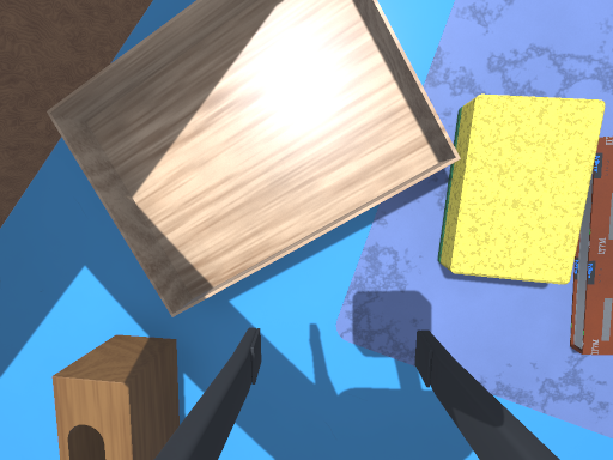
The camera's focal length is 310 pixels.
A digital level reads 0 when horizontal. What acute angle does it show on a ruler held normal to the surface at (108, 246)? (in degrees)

approx. 90 degrees

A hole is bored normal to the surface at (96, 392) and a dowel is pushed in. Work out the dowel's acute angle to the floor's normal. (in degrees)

approx. 0 degrees

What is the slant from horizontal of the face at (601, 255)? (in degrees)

approx. 0 degrees

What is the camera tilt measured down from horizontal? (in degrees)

approx. 80 degrees

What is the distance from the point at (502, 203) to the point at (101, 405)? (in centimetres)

approx. 28.7cm

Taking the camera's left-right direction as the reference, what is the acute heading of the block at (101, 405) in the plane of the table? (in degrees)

approx. 89 degrees

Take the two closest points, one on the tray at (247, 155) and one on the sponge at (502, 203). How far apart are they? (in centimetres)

approx. 0.5cm

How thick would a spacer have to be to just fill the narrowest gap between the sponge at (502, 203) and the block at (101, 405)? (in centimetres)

approx. 21.8cm

